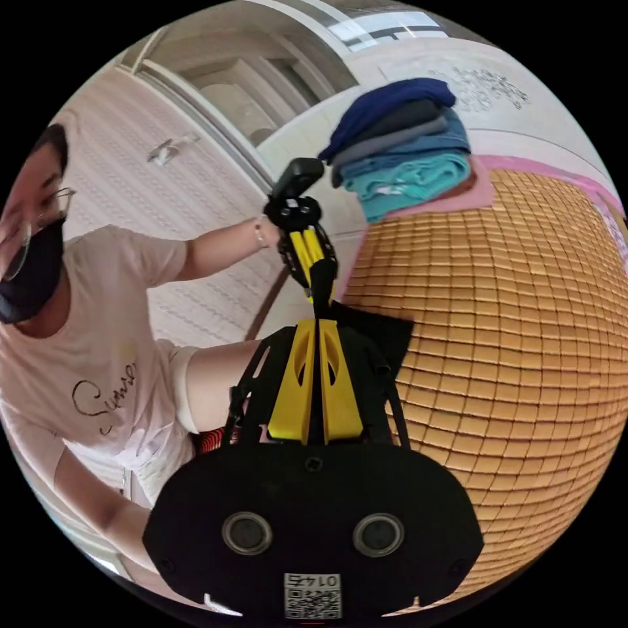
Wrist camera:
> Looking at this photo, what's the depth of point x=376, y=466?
42 millimetres
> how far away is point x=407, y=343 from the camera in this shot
316 millimetres
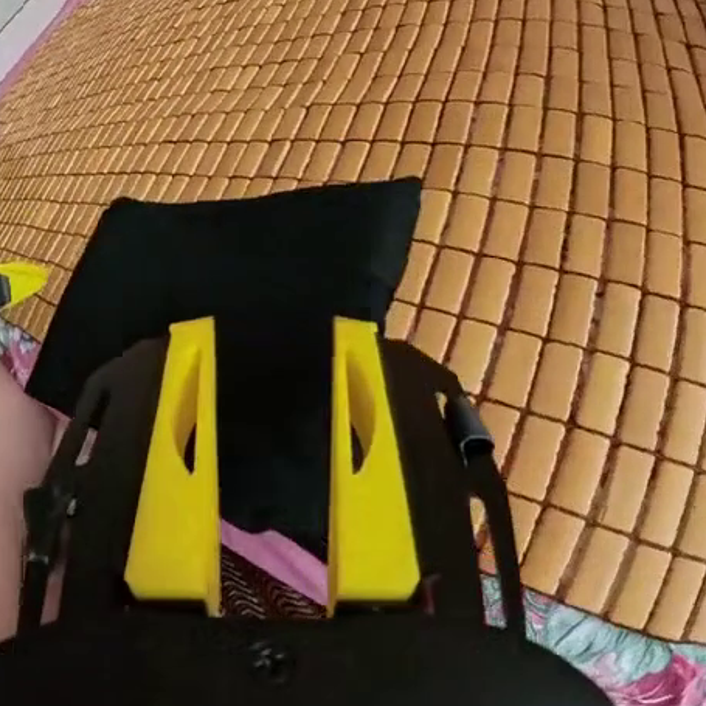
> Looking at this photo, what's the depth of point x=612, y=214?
237 millimetres
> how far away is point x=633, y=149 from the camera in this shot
242 millimetres
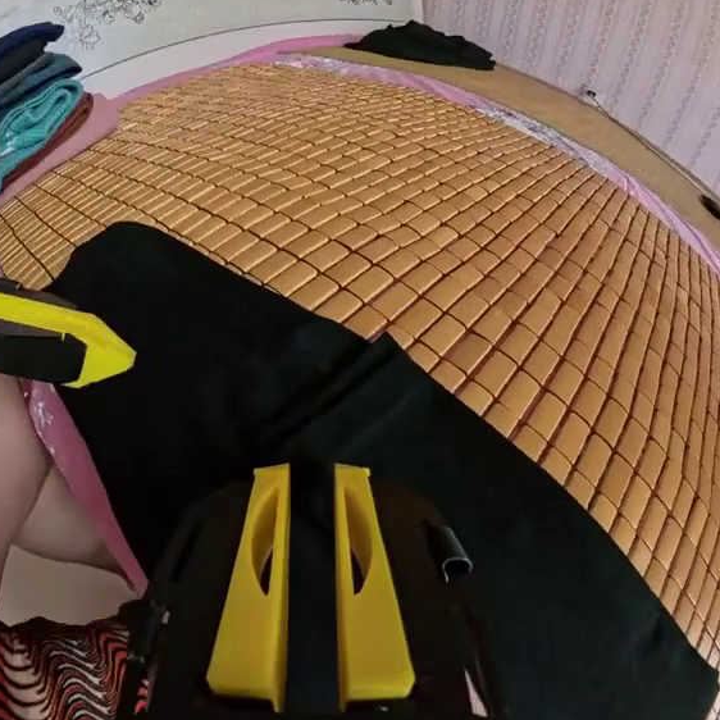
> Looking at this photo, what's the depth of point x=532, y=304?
338 millimetres
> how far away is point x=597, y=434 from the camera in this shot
259 millimetres
